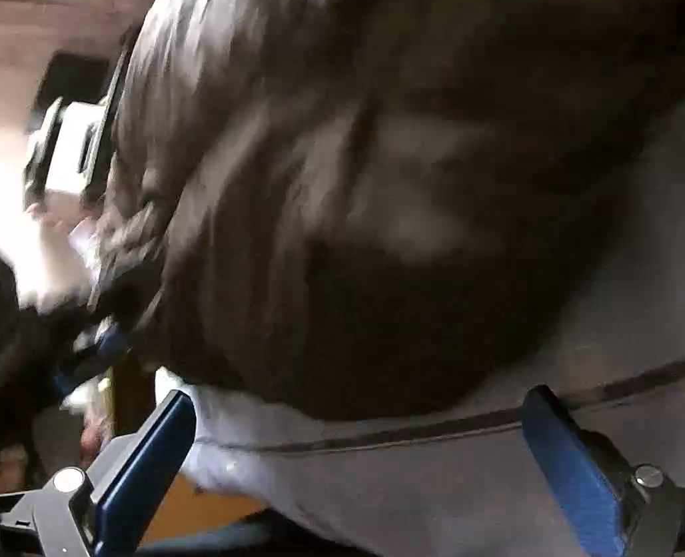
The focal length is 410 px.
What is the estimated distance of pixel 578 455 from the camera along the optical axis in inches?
2.94

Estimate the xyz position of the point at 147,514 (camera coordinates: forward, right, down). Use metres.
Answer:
(0.080, -0.049, 0.058)

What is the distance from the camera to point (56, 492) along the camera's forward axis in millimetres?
61

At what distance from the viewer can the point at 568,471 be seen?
7.8 centimetres

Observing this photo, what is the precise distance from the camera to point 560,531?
0.109m

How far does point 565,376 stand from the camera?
0.374 ft

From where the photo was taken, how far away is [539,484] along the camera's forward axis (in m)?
0.119

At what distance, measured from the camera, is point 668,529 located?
0.043 metres

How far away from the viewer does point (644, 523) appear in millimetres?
48

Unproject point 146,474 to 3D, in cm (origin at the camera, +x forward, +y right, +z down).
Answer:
(8.5, -4.9, 4.8)

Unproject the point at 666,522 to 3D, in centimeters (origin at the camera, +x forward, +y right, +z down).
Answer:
(4.5, 5.7, 4.4)

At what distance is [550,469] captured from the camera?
88mm
